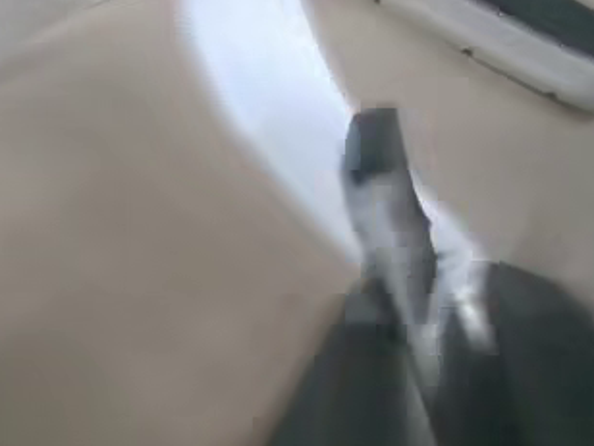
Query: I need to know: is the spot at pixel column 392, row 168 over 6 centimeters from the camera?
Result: Yes
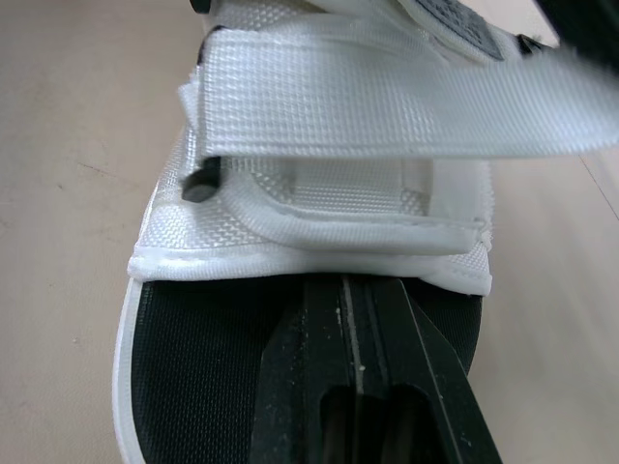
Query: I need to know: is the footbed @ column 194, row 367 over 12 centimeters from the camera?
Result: No
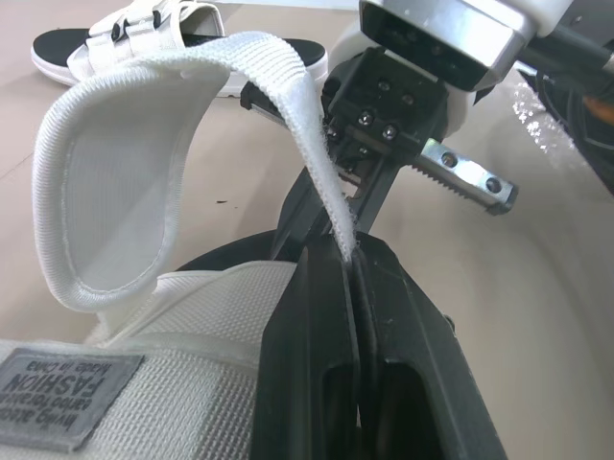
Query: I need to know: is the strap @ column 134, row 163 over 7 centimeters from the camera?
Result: Yes
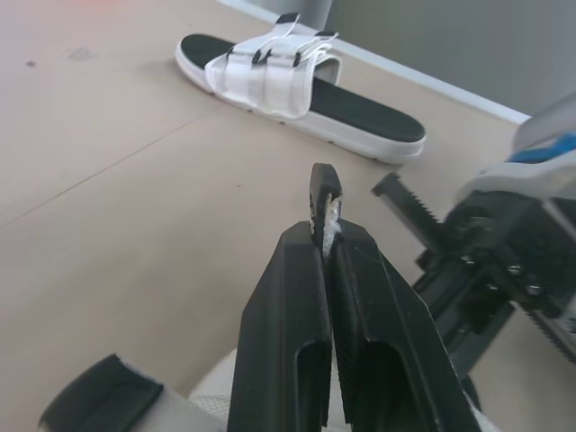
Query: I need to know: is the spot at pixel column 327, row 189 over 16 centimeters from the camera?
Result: No
